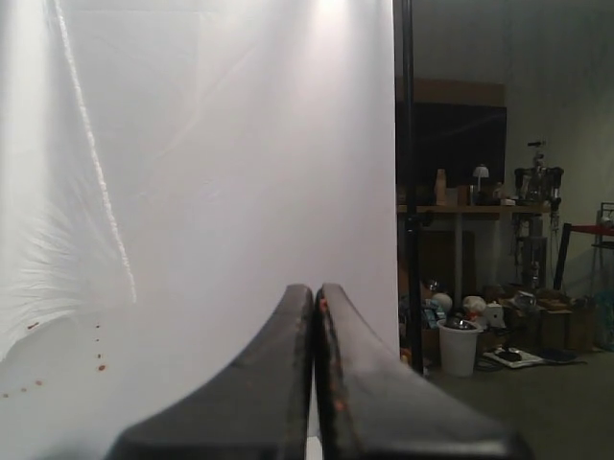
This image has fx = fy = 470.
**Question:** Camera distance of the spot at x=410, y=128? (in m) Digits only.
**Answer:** 0.73

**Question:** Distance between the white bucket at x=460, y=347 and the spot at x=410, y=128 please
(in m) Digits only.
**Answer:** 2.55

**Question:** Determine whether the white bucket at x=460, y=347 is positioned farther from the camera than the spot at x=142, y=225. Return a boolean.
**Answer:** True

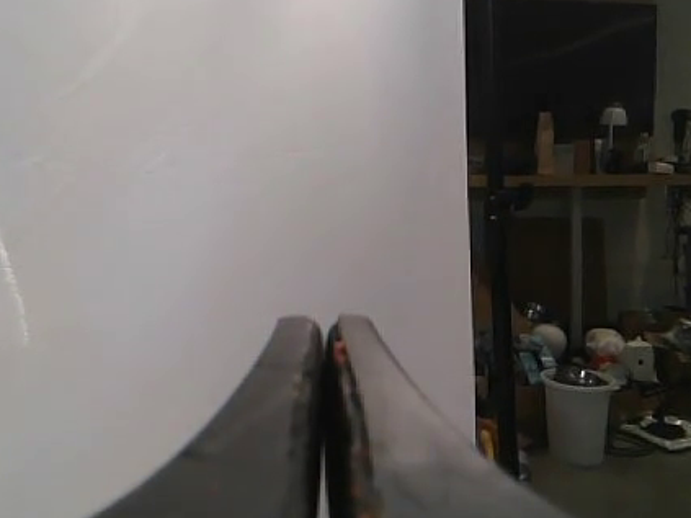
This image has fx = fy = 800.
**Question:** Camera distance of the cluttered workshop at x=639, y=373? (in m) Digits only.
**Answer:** 3.36

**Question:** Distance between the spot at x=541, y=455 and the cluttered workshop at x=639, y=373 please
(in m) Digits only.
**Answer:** 0.59

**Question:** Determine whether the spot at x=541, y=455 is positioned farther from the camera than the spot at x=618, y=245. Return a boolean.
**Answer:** False

